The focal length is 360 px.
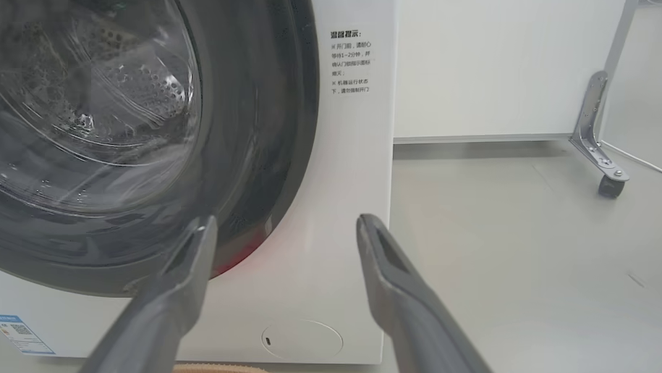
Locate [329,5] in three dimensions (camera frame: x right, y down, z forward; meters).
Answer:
(-0.002, -0.124, 0.257)

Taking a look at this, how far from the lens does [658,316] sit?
0.57 metres

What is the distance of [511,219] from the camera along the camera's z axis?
0.80 metres

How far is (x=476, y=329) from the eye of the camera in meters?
0.56

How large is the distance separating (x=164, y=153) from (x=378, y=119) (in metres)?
0.21

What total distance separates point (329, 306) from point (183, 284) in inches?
14.43

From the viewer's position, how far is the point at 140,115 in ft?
1.16

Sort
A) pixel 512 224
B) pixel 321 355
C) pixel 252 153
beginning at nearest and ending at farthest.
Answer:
pixel 252 153, pixel 321 355, pixel 512 224

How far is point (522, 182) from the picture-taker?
36.51 inches

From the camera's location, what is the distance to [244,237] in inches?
13.50

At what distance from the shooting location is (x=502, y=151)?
1.08 m

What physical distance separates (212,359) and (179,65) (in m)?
0.40

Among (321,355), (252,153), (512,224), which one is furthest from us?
(512,224)

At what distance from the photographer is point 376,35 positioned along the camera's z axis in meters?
0.27

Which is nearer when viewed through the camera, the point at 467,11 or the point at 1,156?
the point at 1,156

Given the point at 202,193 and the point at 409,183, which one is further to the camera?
the point at 409,183

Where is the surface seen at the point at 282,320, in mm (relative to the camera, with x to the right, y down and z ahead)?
(-62, 170, 437)

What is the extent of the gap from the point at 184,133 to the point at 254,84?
0.10 metres

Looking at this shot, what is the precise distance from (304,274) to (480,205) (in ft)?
1.96

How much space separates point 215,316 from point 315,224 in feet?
0.65

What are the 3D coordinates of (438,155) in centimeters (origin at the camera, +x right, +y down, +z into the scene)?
(31.3, -8.9, 109.4)

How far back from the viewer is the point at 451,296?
0.62 m
